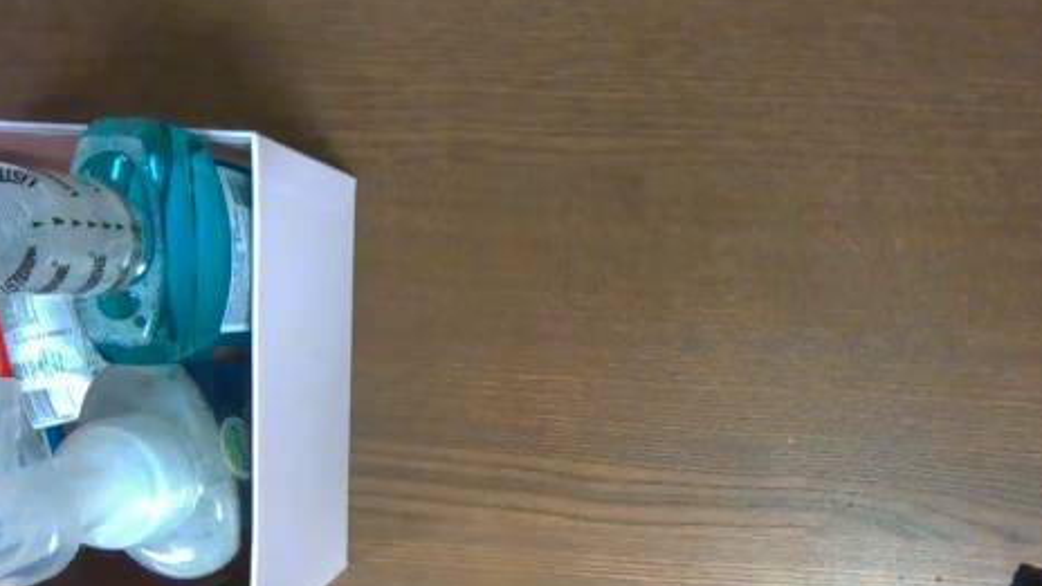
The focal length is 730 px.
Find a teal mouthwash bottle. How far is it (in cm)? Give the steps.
Pixel: (117, 232)
Endpoints: (94, 124), (94, 342)
Size in pixels = 342 − 124 = 218 px
Physical size ≈ 6.5 cm
Depth = focal length × physical size / size in pixels = 730 × 6.5 / 218 = 21.8 cm
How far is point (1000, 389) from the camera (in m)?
0.341
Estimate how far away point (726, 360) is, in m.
0.345
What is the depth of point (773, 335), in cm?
34.3
